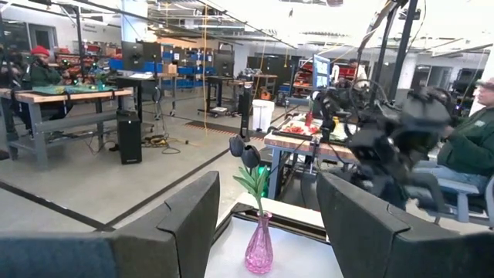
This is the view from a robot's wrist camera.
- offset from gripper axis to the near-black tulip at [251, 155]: left 0.3 in; down 5.2 in
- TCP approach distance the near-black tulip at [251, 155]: 13.4 in
